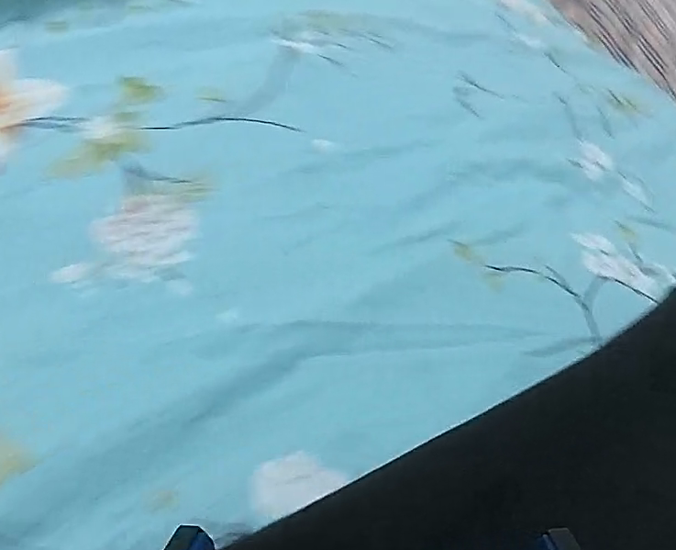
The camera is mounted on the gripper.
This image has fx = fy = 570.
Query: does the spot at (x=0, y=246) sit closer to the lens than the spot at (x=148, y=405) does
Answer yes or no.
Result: no
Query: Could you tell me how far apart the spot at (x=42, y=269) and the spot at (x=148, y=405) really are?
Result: About 8.6 cm, straight-line.
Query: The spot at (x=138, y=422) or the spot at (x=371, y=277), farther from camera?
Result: Probably the spot at (x=371, y=277).
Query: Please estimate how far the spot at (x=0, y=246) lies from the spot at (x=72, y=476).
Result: About 12.2 cm, straight-line.
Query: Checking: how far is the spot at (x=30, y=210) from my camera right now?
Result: 24.9 cm.
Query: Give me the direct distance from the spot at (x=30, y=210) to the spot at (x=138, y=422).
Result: I get 13.1 cm.
